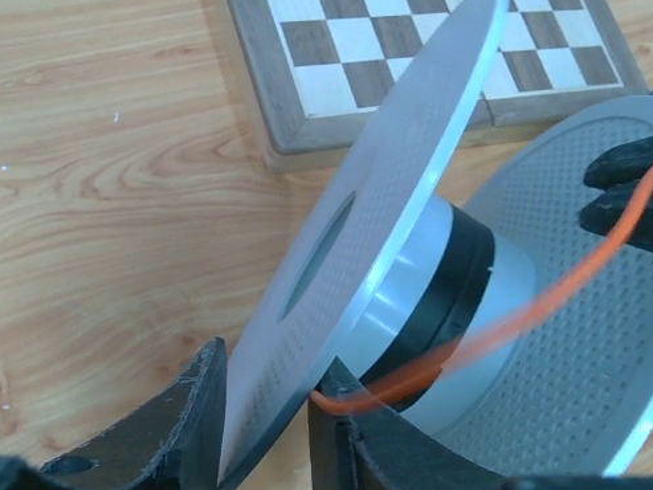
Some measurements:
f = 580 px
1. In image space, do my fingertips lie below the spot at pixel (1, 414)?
No
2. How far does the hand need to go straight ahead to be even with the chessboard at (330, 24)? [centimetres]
25.5cm
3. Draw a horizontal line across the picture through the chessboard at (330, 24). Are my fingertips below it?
Yes
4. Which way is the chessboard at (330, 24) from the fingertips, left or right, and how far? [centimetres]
Right 3.5cm
